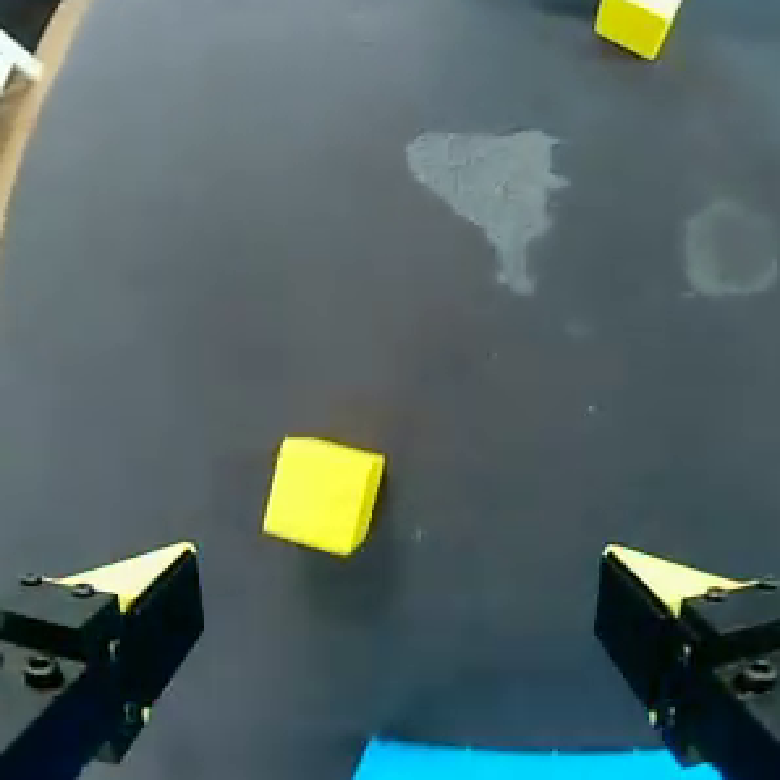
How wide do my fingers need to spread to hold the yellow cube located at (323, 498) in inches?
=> 1.3 inches
